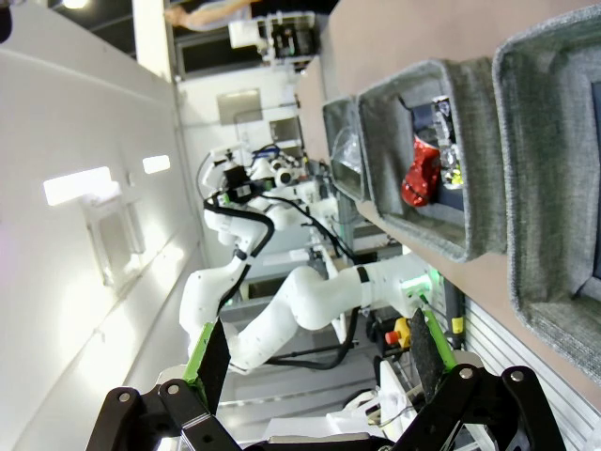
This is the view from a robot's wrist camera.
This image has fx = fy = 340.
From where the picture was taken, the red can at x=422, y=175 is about 47 centimetres away.
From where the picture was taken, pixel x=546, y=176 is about 23 centimetres away.
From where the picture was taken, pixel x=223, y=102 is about 520 centimetres away.
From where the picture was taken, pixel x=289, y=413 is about 339 centimetres away.
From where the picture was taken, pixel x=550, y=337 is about 20 centimetres away.
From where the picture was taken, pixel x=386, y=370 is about 115 centimetres away.
